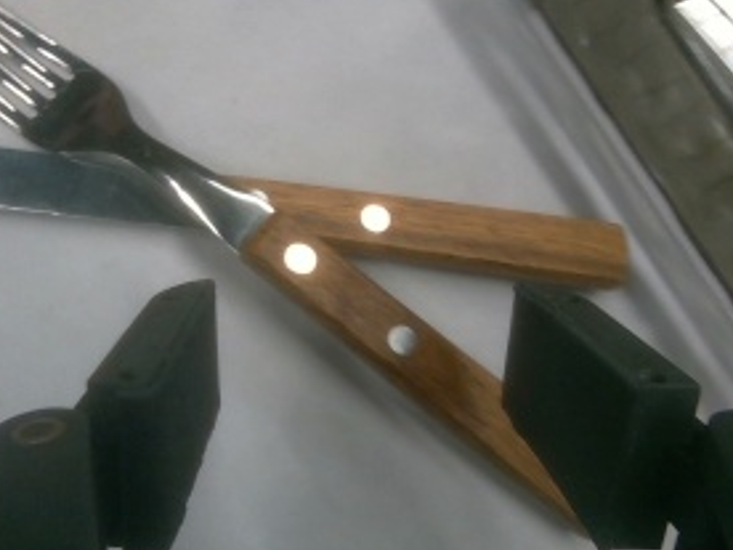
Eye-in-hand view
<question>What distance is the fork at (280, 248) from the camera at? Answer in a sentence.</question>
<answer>It's 0.117 m away.</answer>
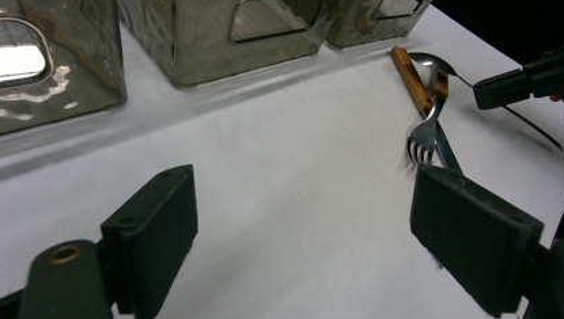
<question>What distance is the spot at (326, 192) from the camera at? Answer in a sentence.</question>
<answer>It's 0.187 m away.</answer>
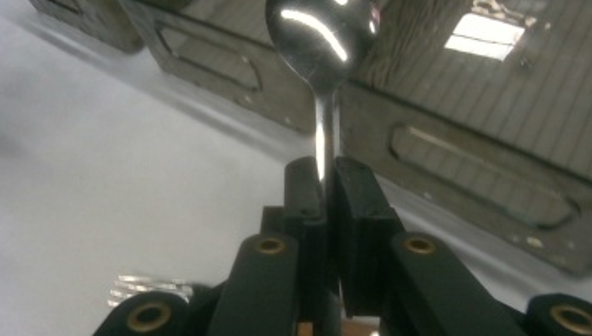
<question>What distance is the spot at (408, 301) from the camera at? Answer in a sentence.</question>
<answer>It's 0.061 m away.</answer>
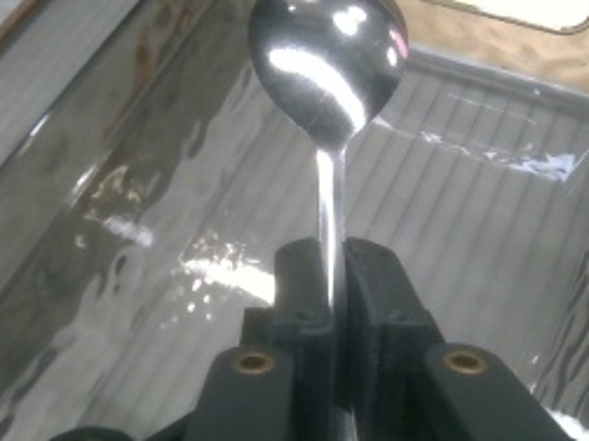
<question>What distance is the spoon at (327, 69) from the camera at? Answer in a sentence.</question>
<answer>It's 0.093 m away.</answer>
